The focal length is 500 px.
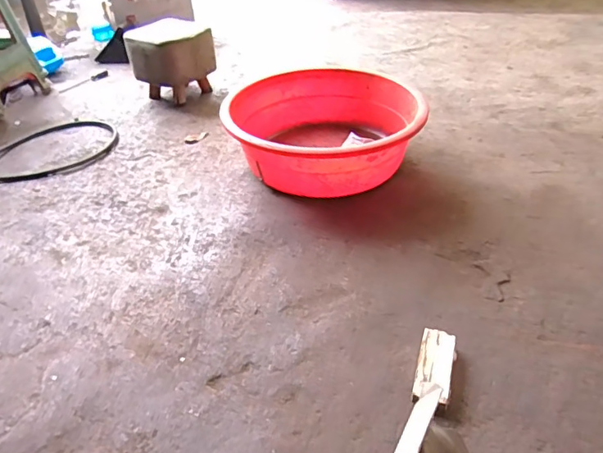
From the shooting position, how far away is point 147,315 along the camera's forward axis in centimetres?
105.8

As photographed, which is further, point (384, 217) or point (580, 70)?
point (580, 70)

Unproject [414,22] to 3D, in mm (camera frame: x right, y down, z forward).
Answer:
(575, -1032, 2525)

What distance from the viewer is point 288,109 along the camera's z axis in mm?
1660

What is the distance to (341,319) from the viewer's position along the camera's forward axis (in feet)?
3.34

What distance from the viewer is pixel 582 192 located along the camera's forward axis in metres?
1.32

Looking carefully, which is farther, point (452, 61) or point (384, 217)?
point (452, 61)

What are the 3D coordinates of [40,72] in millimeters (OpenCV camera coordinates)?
(-1061, -625, 2026)

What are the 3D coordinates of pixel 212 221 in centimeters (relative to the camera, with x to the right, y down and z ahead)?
(-23.4, -1.2, 130.9)

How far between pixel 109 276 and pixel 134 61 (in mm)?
1016

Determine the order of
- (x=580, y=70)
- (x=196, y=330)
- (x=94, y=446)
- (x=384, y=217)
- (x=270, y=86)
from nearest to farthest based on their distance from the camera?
1. (x=94, y=446)
2. (x=196, y=330)
3. (x=384, y=217)
4. (x=270, y=86)
5. (x=580, y=70)

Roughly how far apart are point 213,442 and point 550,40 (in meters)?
2.17

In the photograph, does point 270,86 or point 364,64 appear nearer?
point 270,86

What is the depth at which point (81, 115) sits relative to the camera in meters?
1.92

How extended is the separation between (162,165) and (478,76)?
1257mm

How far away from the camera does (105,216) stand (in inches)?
53.29

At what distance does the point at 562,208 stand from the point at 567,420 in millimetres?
613

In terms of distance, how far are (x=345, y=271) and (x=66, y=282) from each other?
64.1 cm

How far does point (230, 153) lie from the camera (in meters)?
1.59

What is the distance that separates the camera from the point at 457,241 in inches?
46.92

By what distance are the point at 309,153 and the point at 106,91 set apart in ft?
4.11

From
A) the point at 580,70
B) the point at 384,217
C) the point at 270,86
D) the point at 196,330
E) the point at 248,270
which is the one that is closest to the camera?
the point at 196,330

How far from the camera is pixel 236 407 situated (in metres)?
0.88
